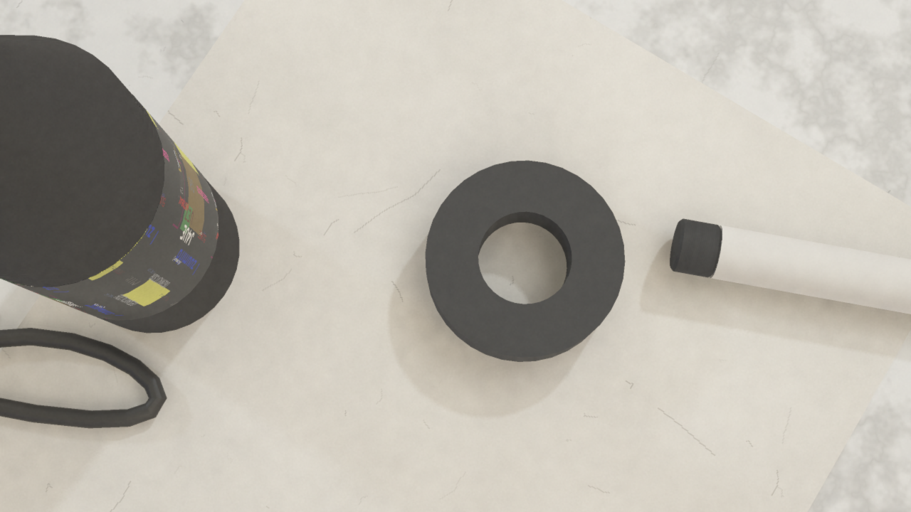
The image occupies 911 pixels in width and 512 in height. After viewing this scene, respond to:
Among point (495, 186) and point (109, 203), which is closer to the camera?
point (109, 203)

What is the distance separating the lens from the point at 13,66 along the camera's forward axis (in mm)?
252

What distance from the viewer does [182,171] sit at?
343mm

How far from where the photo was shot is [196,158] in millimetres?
437

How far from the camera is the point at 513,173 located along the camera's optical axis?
41.7 centimetres

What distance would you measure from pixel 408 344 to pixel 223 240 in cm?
7.5

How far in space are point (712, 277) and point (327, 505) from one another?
155 mm

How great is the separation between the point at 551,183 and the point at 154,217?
15.1cm

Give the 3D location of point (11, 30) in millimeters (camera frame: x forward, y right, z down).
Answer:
(445, -164, -83)

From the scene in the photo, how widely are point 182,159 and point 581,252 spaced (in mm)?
140

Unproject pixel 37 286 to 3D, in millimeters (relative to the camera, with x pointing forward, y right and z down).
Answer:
(312, -108, 8)

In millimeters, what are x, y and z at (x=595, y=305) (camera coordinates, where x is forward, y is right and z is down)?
(409, 47, 17)

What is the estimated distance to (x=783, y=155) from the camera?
0.438 meters

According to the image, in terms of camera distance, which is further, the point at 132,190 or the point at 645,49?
the point at 645,49

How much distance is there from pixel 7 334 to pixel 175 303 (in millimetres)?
75

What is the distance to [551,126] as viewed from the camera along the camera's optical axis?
439 millimetres

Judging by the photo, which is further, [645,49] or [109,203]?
[645,49]

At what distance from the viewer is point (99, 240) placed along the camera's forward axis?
0.958 ft

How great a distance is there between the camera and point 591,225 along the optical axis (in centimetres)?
41.4

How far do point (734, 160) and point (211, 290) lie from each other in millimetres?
192

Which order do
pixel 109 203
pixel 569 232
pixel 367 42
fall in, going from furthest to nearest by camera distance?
pixel 367 42 → pixel 569 232 → pixel 109 203

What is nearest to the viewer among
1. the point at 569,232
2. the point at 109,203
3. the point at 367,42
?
the point at 109,203

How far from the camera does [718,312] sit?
1.404 ft
